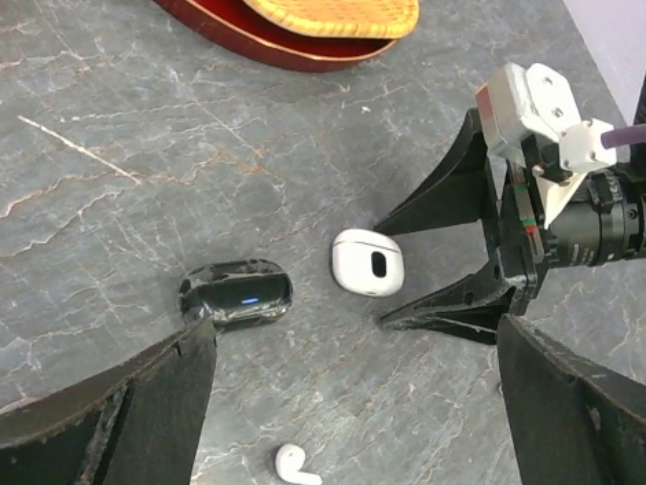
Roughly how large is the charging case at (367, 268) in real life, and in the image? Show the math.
True size ≈ 4.4 cm
Edges: (367, 231), (367, 294)
Size in the image = 294 − 231 = 63 px
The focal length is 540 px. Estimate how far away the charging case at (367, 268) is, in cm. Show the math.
Depth = focal length × true size / size in the image = 540 × 4.4 / 63 = 37.7 cm
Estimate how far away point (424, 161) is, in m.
0.47
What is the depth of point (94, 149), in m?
0.31
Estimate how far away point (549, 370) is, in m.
0.11
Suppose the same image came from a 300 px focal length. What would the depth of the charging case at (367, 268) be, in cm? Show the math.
Depth = focal length × true size / size in the image = 300 × 4.4 / 63 = 21.0 cm
